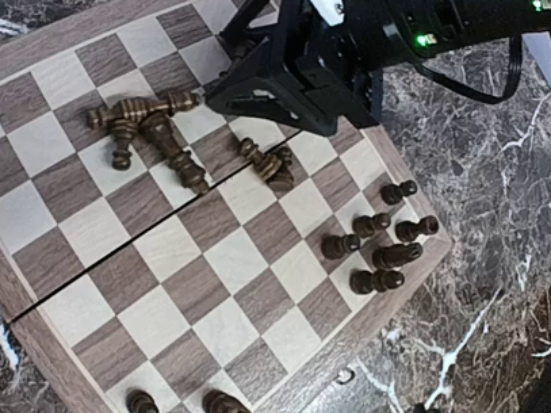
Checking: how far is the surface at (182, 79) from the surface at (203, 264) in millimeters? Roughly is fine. ~117 mm
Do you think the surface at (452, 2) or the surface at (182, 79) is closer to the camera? the surface at (452, 2)
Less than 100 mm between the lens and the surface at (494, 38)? no
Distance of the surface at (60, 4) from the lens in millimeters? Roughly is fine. ~283 mm
